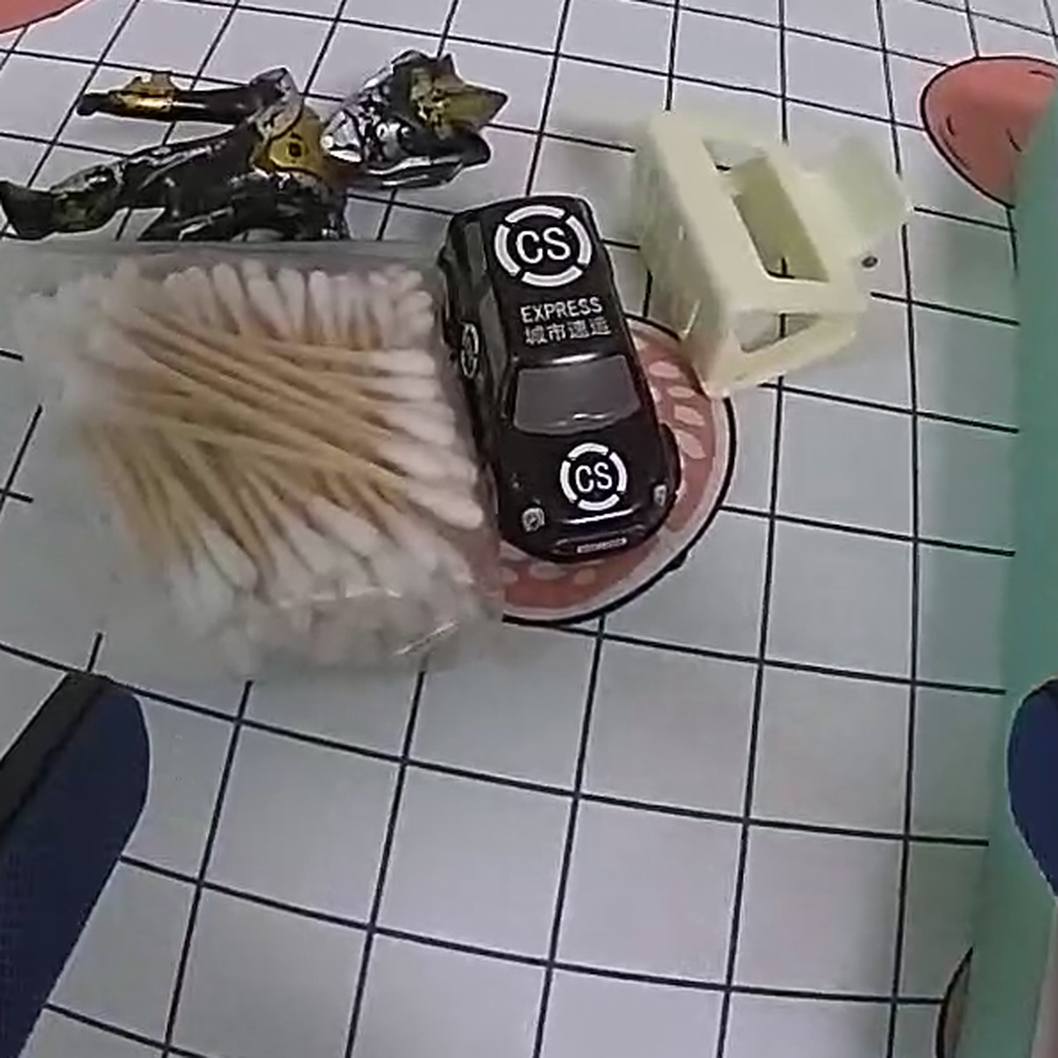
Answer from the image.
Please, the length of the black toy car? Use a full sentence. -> Along its longest axis, the black toy car measures 6.6 centimeters.
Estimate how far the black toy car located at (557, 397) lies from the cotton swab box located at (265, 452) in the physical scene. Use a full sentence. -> The actual distance between the cotton swab box and the black toy car is close to 4.9 centimeters.
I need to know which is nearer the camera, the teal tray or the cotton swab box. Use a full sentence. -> The nearer to the camera, of the teal tray and the cotton swab box, is the cotton swab box.
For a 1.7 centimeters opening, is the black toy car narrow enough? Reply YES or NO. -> NO
